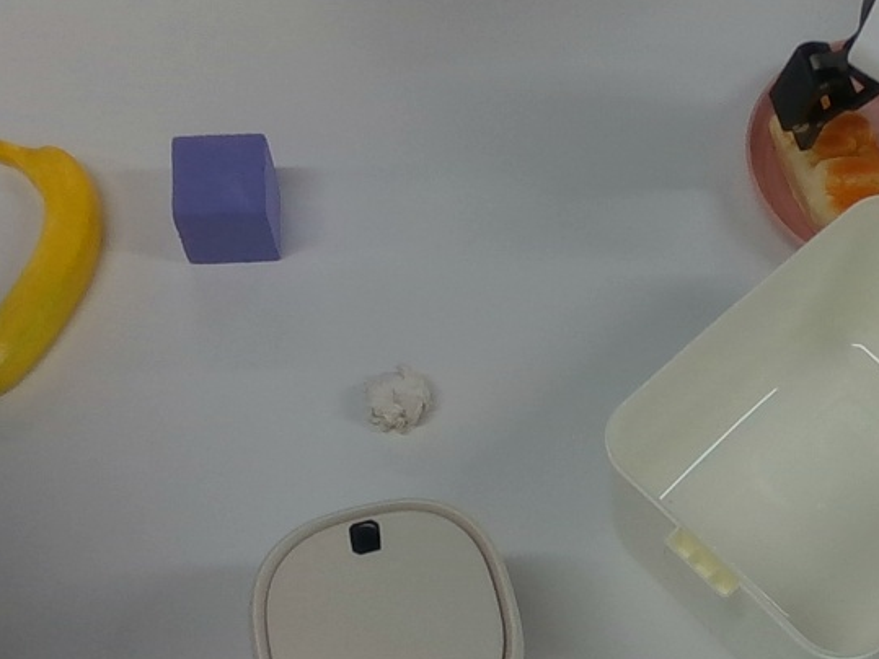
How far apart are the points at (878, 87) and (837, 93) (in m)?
0.028
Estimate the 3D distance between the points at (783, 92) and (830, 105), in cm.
3.0
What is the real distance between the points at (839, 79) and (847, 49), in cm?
3.6
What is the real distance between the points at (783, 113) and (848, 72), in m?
0.051
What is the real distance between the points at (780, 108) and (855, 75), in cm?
5.3
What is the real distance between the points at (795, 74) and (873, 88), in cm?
4.8
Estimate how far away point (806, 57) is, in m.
0.845
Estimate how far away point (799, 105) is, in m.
0.866
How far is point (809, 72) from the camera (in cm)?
84.3
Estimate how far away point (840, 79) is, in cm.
88.4
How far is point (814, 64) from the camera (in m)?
0.842
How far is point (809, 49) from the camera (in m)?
0.843
